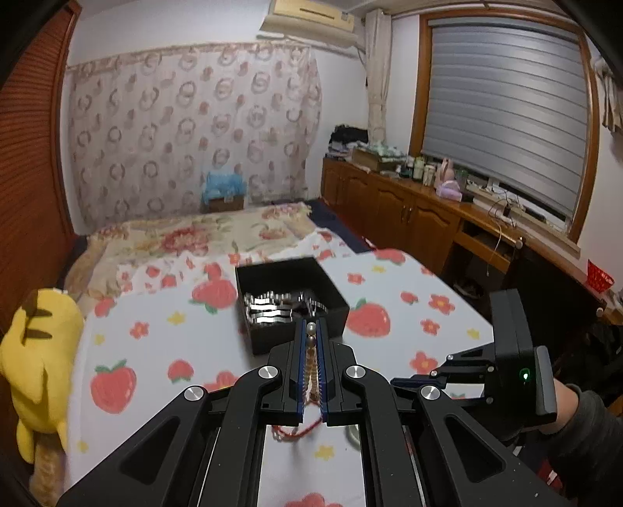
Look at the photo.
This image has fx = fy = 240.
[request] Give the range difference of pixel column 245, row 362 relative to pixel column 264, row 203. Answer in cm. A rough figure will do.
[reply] -191
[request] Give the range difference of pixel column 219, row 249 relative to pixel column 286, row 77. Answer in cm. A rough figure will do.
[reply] -58
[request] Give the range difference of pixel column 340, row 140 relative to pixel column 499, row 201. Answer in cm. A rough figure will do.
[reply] 85
